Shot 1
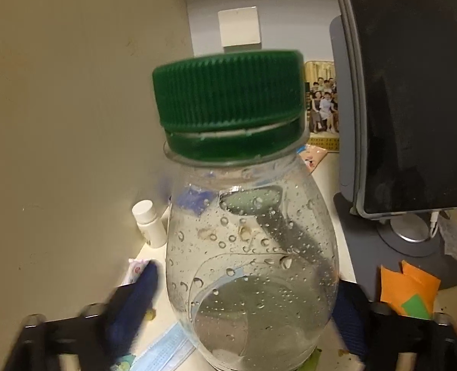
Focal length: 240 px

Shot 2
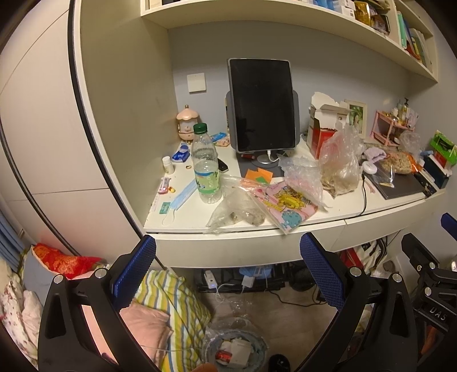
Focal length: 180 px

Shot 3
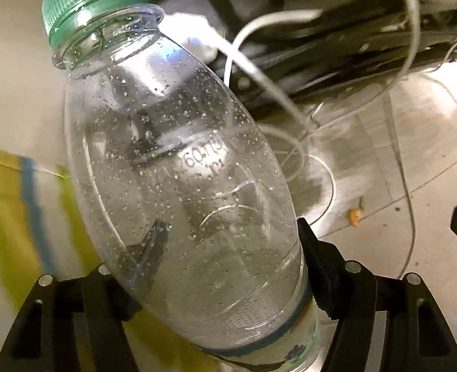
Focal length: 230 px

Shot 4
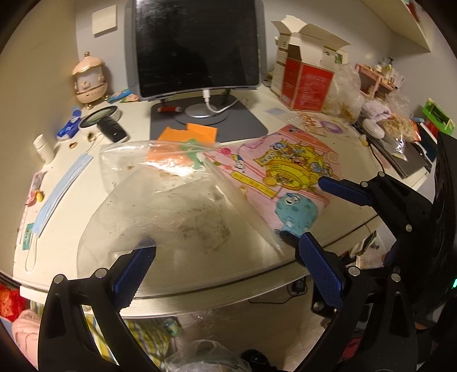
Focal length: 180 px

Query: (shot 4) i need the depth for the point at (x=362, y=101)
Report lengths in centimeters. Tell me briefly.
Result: Close to 34 centimetres.
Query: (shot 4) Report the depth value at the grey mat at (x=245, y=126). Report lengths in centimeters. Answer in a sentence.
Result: It's roughly 31 centimetres from the lens.
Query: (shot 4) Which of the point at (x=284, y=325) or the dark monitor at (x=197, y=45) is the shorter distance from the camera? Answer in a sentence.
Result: It's the dark monitor at (x=197, y=45).
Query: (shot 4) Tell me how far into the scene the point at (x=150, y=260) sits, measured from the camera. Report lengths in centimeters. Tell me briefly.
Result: Roughly 9 centimetres.
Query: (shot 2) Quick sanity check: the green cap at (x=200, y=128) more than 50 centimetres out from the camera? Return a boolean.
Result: false
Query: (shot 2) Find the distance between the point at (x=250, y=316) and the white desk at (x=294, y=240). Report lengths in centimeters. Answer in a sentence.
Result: They're about 74 centimetres apart.
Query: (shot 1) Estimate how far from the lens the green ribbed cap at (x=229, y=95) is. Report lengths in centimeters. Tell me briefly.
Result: About 4 centimetres from the camera.
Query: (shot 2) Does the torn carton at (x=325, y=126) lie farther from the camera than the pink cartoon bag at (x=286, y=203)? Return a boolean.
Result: true
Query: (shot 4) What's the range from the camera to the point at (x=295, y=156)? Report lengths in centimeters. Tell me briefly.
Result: 22 centimetres or so.
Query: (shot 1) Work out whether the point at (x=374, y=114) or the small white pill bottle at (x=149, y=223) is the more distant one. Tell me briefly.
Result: The small white pill bottle at (x=149, y=223).
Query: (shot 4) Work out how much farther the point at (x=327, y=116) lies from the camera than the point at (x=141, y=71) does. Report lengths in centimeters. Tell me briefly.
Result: Just about 19 centimetres.
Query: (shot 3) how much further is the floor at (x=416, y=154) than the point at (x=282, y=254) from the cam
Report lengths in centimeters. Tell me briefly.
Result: Roughly 13 centimetres.
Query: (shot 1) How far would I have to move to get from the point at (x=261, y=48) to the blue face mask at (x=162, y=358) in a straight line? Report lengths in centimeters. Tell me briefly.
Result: Roughly 55 centimetres in a straight line.
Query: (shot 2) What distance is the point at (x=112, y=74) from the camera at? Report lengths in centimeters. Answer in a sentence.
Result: The camera is 27 centimetres from the point at (x=112, y=74).
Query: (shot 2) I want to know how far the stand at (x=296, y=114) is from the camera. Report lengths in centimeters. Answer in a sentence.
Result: Its depth is about 55 centimetres.
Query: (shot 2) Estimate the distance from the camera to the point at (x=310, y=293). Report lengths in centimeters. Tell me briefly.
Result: Roughly 89 centimetres.
